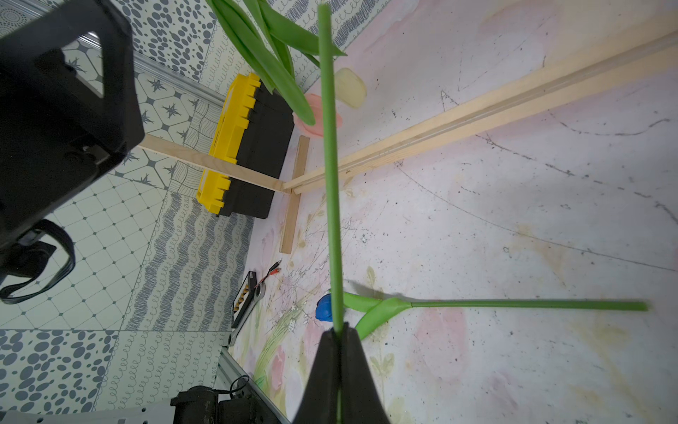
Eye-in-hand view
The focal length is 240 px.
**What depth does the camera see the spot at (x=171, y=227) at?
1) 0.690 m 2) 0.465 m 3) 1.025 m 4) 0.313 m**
1

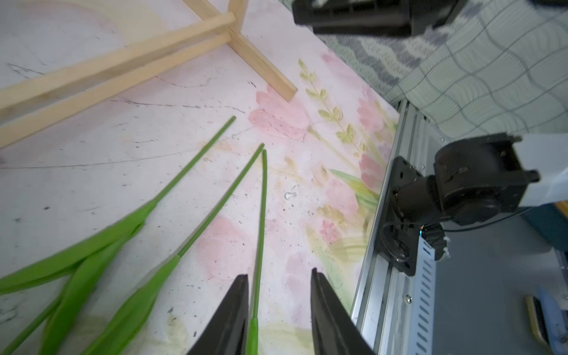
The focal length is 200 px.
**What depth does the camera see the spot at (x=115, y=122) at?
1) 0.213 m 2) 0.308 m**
1

